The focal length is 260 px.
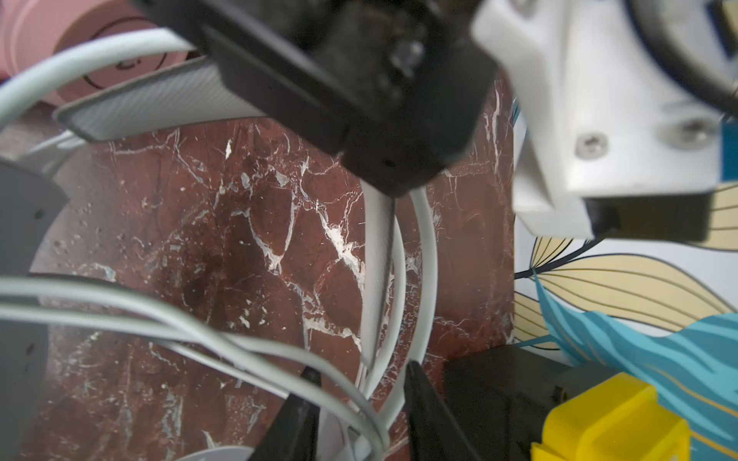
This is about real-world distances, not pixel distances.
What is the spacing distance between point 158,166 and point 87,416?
175 mm

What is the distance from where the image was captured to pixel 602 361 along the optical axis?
0.35 metres

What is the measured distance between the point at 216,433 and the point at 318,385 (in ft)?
0.69

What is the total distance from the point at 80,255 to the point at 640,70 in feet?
0.96

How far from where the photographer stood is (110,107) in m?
0.09

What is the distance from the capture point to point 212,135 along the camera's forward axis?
8.70 inches

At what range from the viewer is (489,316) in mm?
388

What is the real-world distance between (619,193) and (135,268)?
10.85 inches

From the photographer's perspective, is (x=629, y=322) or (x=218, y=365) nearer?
(x=218, y=365)

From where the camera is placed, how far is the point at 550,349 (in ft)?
1.31

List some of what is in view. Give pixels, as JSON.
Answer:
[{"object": "white cable", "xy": [99, 291]}]

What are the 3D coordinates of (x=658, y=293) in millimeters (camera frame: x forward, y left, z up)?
(303, -346, -74)

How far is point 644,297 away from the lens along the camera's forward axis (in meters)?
0.31

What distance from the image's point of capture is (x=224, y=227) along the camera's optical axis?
225 mm

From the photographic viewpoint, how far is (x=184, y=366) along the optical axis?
0.21m

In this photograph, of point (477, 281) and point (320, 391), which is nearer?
point (320, 391)

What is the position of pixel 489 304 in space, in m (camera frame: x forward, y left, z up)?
(0.388, -0.191, -0.110)

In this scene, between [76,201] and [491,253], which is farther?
[491,253]
